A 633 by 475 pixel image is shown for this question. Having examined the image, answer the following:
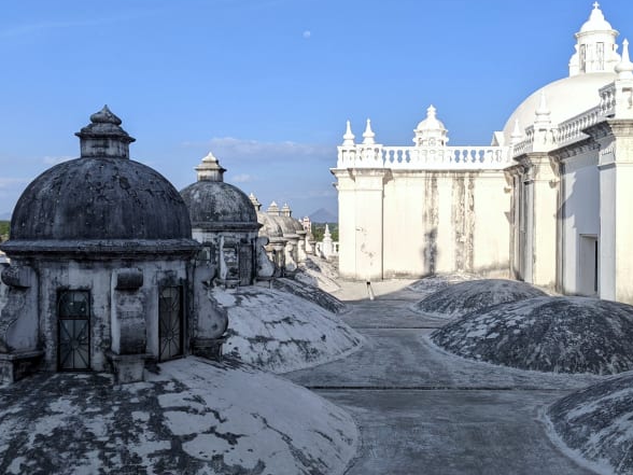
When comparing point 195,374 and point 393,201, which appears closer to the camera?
point 195,374

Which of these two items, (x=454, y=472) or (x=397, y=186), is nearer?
(x=454, y=472)

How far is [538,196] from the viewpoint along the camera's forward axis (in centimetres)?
3020

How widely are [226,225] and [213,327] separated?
909cm

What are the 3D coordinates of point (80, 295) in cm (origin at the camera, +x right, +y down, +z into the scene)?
(-281, 69, 874)

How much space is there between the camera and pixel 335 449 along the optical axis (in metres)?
9.42

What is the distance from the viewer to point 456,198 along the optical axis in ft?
124

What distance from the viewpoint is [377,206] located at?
37274mm

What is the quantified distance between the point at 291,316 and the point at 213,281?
209 cm

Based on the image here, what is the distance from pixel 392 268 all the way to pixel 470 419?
26602mm

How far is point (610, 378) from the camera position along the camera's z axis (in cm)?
1183

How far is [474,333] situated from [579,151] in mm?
11527

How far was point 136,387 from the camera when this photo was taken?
843 cm

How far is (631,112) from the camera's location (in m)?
20.6

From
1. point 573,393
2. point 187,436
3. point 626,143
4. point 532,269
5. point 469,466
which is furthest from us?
point 532,269

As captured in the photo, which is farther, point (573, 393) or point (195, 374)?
point (573, 393)

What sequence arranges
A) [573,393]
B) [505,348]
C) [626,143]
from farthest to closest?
[626,143], [505,348], [573,393]

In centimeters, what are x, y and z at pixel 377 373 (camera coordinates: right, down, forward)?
(133, 296, 1561)

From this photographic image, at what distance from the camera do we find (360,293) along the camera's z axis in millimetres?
33475

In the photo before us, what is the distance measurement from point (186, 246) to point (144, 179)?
102cm

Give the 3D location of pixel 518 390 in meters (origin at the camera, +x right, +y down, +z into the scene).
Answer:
(3.97, 3.01, 13.91)

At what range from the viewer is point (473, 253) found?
37952 millimetres

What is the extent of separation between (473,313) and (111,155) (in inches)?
515
